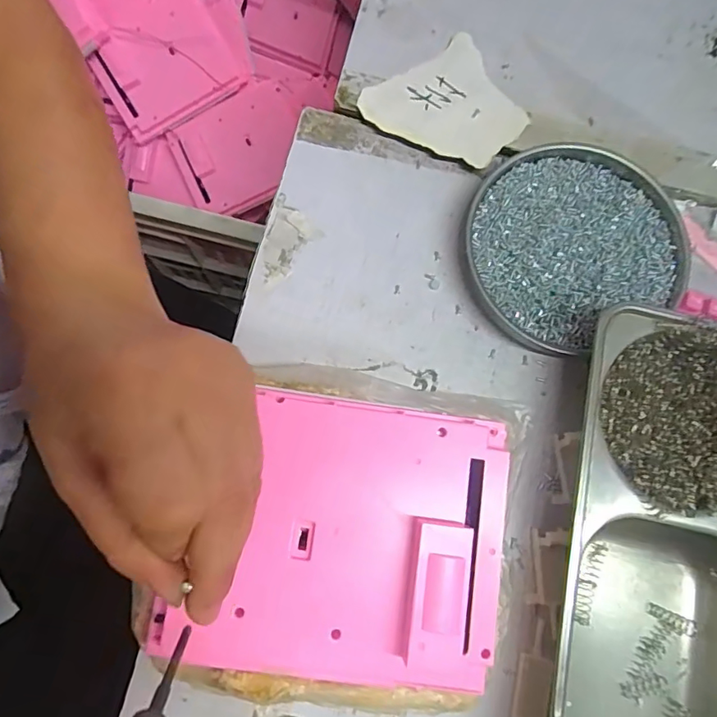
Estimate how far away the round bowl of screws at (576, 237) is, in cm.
33.1
